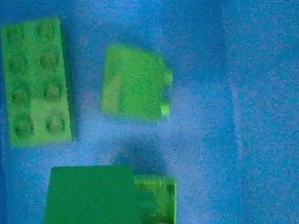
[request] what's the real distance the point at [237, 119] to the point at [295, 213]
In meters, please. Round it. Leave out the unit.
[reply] 0.06
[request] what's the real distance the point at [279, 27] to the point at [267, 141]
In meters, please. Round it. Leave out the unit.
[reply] 0.05
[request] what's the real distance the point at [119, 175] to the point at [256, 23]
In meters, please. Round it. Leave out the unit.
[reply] 0.10
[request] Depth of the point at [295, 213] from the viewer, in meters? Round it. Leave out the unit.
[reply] 0.14
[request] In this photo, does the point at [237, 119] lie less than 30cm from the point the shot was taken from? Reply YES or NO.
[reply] YES.
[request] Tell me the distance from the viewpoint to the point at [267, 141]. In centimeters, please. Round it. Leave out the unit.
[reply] 16
